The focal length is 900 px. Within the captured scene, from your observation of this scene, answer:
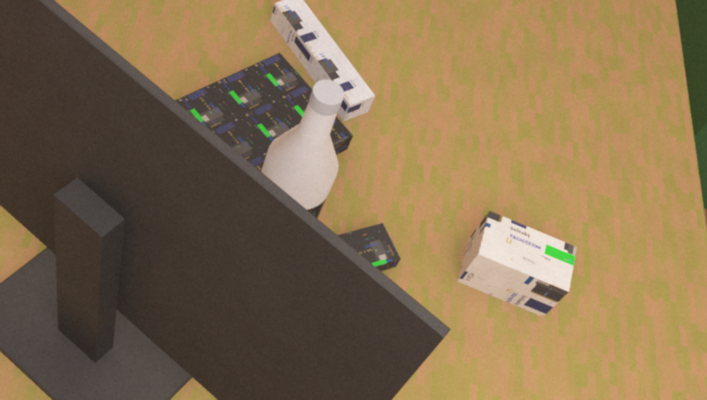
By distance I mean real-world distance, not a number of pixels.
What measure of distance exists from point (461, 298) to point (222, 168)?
1.908ft

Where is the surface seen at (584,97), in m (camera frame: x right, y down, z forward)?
(0.352, -0.155, 1.360)

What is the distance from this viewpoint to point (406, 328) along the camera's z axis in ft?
1.88

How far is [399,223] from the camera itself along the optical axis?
1.15 m

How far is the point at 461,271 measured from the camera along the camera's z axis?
1122mm

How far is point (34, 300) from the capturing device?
96.0 centimetres

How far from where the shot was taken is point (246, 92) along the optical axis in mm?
1157

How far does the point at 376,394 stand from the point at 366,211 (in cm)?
51.0

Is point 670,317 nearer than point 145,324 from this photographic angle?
No

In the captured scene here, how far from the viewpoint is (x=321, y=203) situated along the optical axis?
0.95m

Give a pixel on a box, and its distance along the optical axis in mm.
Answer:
[321,55], 1216 mm

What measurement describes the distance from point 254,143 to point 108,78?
504 mm

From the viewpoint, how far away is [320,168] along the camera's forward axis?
0.90m

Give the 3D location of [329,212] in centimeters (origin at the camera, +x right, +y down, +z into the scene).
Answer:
(-3.0, 1.5, 113.0)

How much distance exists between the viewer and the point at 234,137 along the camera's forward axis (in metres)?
1.11

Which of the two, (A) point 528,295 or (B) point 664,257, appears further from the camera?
(B) point 664,257

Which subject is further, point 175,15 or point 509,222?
point 175,15

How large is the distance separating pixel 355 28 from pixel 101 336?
624mm
